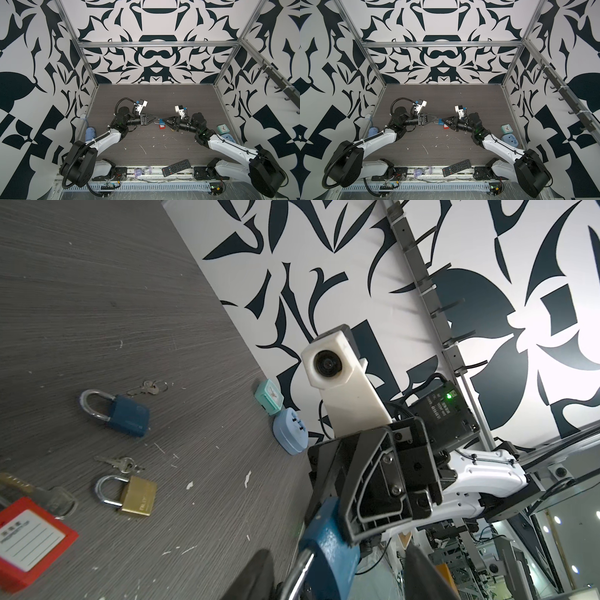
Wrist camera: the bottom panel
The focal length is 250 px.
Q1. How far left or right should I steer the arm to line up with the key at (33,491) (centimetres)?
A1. Left by 23.9 cm

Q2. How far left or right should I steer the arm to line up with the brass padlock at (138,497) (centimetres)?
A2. Left by 20.0 cm

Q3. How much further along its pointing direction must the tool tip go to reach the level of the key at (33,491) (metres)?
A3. ~0.098 m

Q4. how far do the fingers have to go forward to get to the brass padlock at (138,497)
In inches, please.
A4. ~5.5 in

